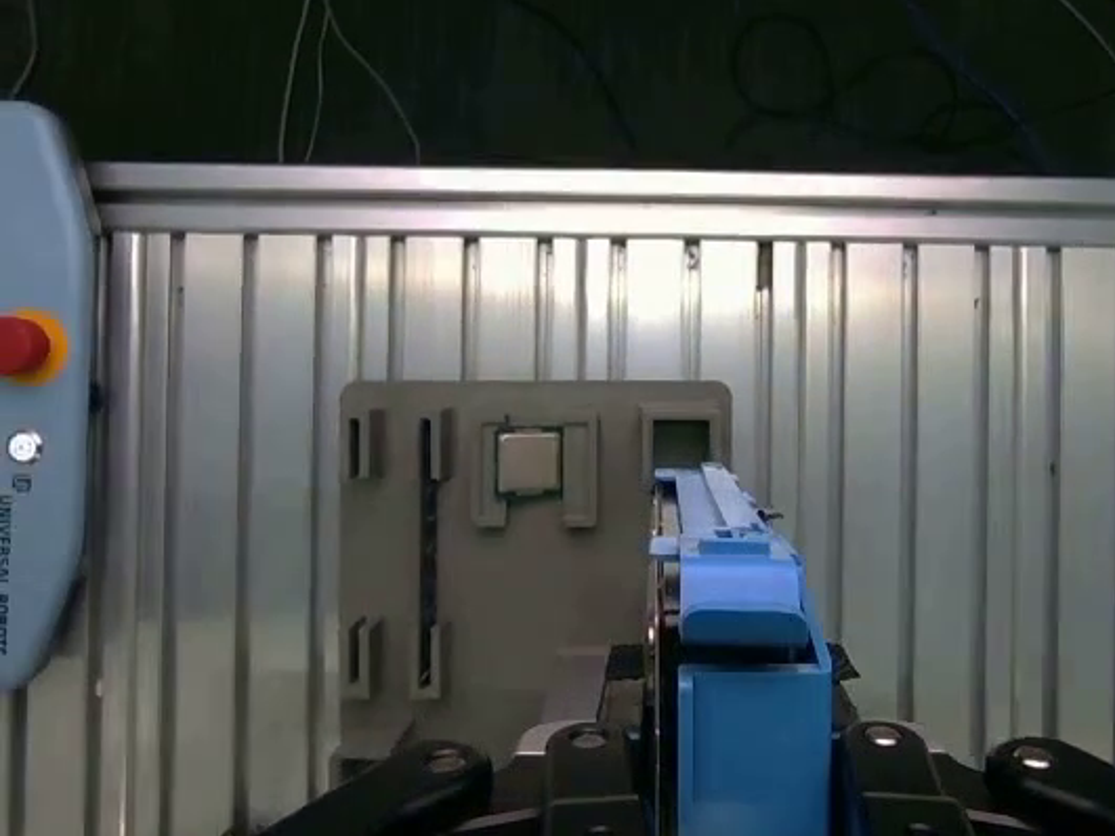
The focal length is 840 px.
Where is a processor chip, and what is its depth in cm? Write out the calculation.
Pixel: (526, 461)
Edge pixels: (529, 429), (529, 496)
Size in the image = 496 - 429 = 67 px
Physical size ≈ 3.5 cm
Depth = focal length × physical size / size in the image = 840 × 3.5 / 67 = 43.9 cm
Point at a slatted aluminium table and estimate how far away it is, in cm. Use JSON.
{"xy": [1050, 477], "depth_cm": 46.0}
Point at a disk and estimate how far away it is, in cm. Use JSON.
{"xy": [735, 658], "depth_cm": 12.2}
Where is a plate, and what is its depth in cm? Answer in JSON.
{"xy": [400, 540], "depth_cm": 44.0}
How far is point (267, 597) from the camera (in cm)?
44.8
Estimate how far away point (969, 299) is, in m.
0.459
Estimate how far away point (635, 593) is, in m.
0.440
